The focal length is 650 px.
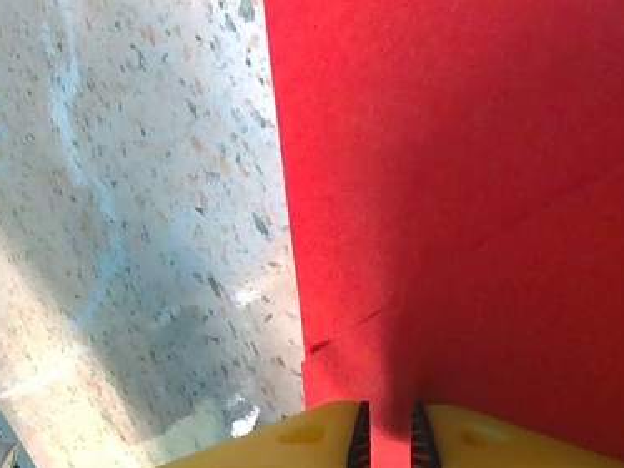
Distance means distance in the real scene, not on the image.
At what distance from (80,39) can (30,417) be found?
0.26m

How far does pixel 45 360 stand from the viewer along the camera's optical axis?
0.907 feet

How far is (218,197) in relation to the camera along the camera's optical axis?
0.12m

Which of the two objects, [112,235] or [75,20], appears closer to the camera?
[75,20]

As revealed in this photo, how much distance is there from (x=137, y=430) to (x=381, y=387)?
5.40 inches

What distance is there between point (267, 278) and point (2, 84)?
122mm

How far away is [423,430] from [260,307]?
0.05 metres

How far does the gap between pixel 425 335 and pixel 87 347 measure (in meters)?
0.16

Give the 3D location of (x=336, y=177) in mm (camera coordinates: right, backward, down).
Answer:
(3, -86, -8)

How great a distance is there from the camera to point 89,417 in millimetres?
252

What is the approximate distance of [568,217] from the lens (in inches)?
2.41

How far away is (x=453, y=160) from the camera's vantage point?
2.74 inches

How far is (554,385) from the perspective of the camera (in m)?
0.07

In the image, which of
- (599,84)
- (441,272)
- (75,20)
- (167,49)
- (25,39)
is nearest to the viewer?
(599,84)

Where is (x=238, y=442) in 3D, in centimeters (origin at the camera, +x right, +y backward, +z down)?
(-0.8, -7.8, 2.4)

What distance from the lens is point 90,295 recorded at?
19.8 cm

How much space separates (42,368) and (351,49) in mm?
254

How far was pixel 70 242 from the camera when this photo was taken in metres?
0.19

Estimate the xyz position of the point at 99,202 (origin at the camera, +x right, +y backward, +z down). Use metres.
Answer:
(-0.051, -0.165, -0.008)

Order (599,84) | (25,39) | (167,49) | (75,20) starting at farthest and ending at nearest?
(25,39)
(75,20)
(167,49)
(599,84)

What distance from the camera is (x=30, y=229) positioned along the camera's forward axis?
0.22 m

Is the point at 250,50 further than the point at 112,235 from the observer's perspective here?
No

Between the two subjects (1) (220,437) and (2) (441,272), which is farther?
(1) (220,437)
